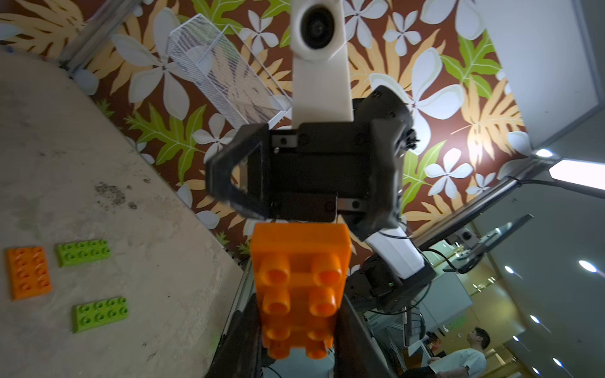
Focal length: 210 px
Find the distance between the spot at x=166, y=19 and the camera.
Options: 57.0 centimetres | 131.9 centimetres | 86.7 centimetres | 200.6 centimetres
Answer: 57.0 centimetres
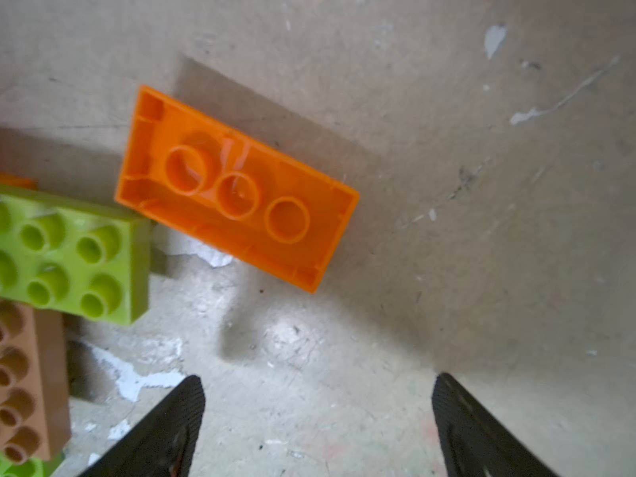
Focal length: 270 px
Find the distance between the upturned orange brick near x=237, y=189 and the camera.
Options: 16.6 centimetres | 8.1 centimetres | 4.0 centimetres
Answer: 8.1 centimetres
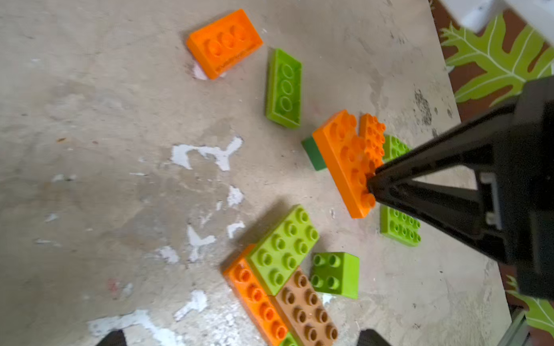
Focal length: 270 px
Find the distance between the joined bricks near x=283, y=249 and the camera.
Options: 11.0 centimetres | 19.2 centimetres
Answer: 19.2 centimetres
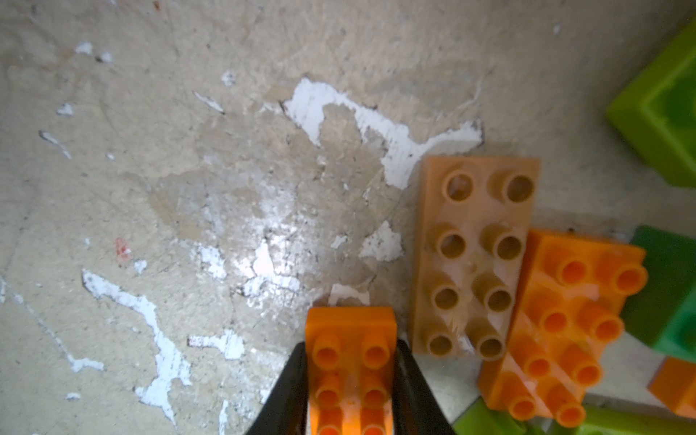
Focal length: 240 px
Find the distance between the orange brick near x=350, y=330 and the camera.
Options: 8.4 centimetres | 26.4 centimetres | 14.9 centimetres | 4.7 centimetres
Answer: 8.4 centimetres
